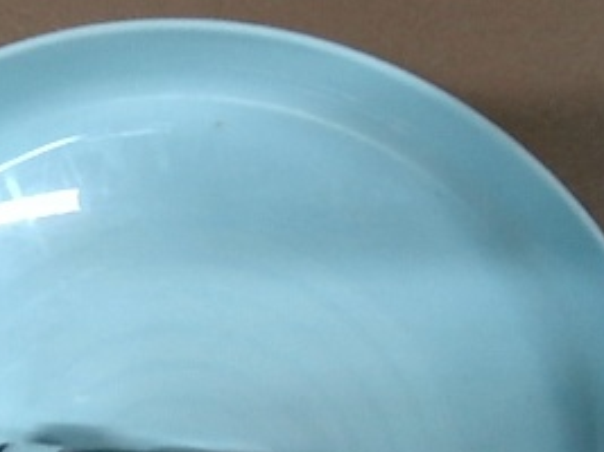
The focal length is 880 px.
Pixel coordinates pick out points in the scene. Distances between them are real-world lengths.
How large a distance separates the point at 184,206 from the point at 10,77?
0.127ft

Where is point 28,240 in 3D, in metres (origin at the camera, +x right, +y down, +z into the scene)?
(-0.052, 0.003, 0.162)

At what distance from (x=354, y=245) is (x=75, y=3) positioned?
0.230ft

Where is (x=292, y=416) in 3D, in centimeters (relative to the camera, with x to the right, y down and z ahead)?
(-0.2, 3.7, 16.8)

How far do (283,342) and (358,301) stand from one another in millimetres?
16

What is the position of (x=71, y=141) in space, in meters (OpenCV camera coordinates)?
(-0.043, -0.016, 0.160)

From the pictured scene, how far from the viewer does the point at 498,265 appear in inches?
6.44

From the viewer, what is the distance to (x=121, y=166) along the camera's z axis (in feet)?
0.53

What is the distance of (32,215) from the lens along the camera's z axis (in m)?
0.16

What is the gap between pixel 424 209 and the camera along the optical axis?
0.16 metres

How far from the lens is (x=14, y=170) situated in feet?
0.52

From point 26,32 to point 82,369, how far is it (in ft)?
0.22

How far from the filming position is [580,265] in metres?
0.16

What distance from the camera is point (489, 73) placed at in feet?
0.56

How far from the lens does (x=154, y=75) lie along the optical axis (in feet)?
0.51

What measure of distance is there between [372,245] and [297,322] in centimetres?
2.0

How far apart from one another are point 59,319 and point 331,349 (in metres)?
0.05

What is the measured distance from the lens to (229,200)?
6.41 inches
